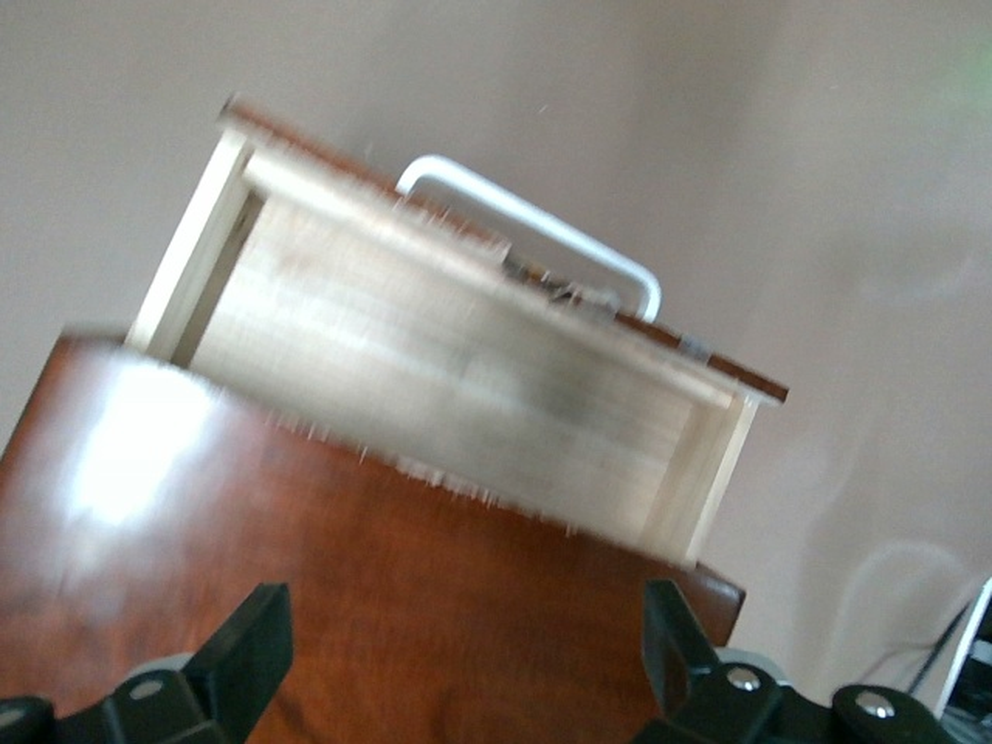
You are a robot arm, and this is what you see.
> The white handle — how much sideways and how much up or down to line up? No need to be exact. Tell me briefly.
3 cm left and 20 cm up to line up with the white handle.
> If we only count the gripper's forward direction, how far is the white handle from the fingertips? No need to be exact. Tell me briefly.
Roughly 32 cm ahead of the tips.
